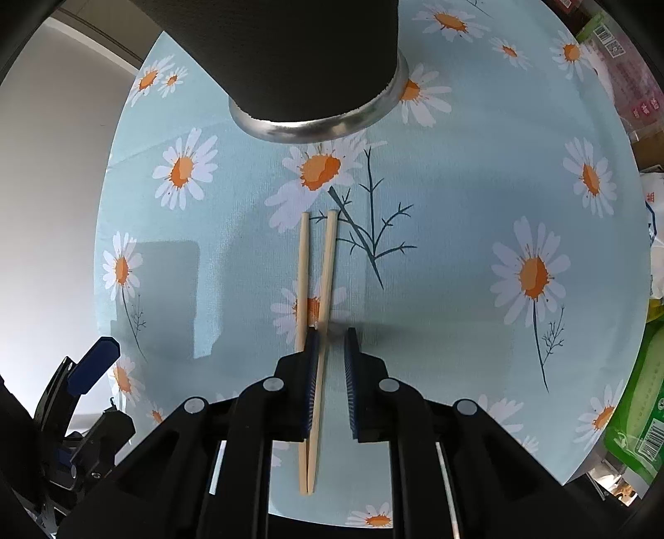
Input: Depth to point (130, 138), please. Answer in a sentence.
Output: It's 156 millimeters away.
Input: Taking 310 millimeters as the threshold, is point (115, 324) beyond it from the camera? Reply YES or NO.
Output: NO
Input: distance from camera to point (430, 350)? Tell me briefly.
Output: Roughly 121 millimeters from the viewpoint.
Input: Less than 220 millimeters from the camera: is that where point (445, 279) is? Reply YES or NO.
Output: YES
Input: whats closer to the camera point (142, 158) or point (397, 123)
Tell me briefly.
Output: Should be point (397, 123).
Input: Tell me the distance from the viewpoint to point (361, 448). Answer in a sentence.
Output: I'd estimate 129 millimeters.
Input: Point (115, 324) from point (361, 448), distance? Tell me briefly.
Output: 220 millimeters or so.
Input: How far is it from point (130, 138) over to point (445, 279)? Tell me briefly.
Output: Close to 279 millimeters.
